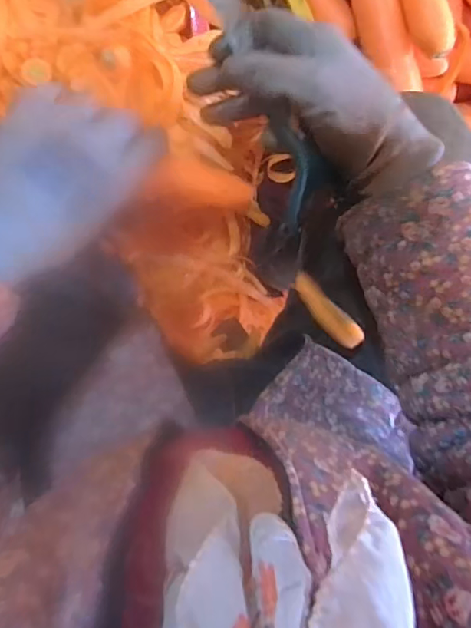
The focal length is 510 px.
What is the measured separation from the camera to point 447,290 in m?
0.303

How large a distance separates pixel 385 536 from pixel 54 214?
0.229 meters

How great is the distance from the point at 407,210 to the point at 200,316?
1.597 ft

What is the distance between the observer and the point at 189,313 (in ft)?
2.492

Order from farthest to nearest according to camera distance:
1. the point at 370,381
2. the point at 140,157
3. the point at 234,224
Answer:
the point at 234,224 > the point at 370,381 > the point at 140,157

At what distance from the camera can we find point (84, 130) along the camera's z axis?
0.292 meters

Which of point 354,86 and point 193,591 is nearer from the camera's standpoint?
point 193,591

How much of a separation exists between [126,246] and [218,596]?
607 millimetres

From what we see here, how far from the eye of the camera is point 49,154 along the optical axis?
283mm

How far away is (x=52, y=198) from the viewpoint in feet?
0.941

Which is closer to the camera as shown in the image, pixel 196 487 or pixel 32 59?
pixel 196 487

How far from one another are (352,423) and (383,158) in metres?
0.210

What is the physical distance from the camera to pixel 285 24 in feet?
1.005

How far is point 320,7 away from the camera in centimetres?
54.0

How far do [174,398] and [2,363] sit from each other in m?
0.187

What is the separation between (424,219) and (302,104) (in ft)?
0.324

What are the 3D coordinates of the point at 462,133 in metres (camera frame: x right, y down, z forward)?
(0.182, -0.145, 0.397)

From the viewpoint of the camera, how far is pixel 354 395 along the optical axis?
424 mm

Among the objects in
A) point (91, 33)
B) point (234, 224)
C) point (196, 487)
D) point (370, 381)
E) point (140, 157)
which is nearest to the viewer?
point (196, 487)

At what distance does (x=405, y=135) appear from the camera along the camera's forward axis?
0.970 ft

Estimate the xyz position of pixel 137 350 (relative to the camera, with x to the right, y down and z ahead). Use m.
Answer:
(-0.081, 0.029, 0.435)

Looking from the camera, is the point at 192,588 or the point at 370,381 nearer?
the point at 192,588

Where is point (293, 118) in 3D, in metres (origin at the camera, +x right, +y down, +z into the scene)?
(0.037, -0.126, 0.320)
